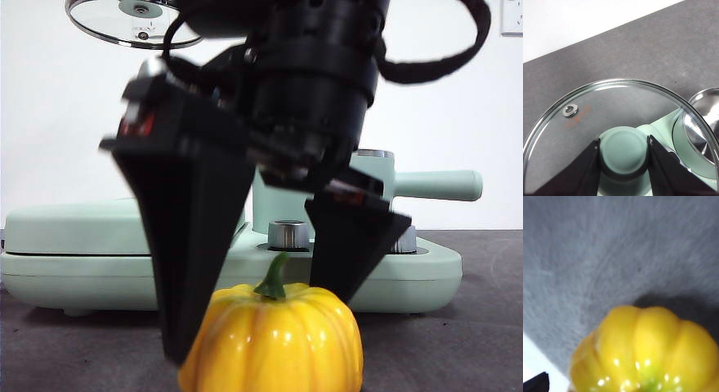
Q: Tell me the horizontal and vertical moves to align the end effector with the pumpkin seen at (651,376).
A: 0.1 in right and 0.7 in up
